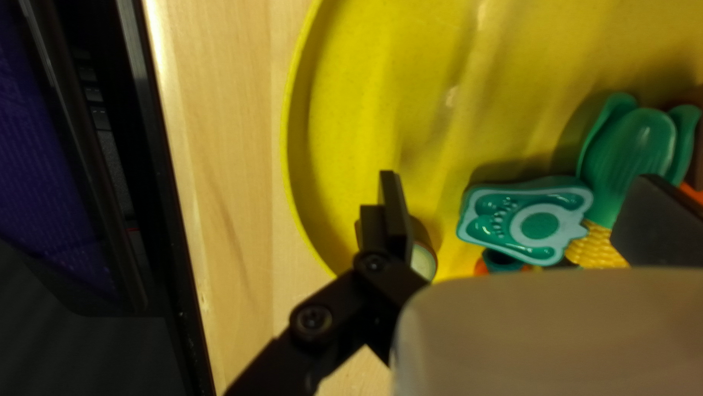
The teal toy at column 538, row 224 measures 55 millimeters across.
The teal toy at column 538, row 224 is at a depth of 183 millimeters.
The distance separating the teal toy at column 538, row 224 and the green husk at column 633, row 150 is roughly 48 millimeters.
